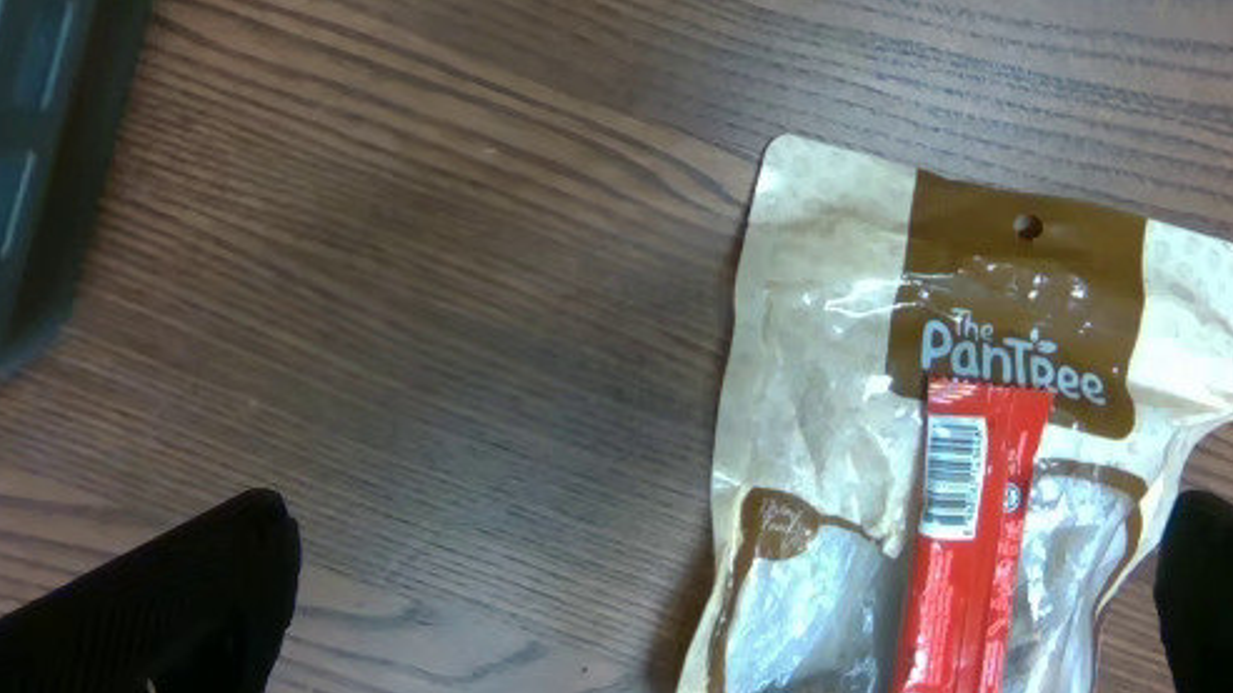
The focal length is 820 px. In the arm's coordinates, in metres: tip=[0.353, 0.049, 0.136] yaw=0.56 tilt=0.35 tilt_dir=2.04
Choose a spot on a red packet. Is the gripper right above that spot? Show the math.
Red packet: at (981, 419)
Spot straight below the gripper: (695, 310)
Offset right in the image ≈ 0.074 m
Offset up in the image ≈ -0.023 m
Image right, in the arm's axes = (cos(yaw), sin(yaw)) = (cos(0.56), sin(0.56)) = (0.847, 0.531)
Image up, in the arm's axes = (-sin(yaw), cos(yaw)) = (-0.531, 0.847)
Move = offset right × image right + offset up × image up = 0.074 × (0.847, 0.531) + (-0.023) × (-0.531, 0.847) = (0.075, 0.020) m
Target = tip + move = (0.353, 0.049) + (0.075, 0.020) = (0.428, 0.069) m
Length of the move = √(0.075² + 0.020²) = 0.078 m
Lined up (within 0.02 m)? 0.078 ≥ 0.02, so no
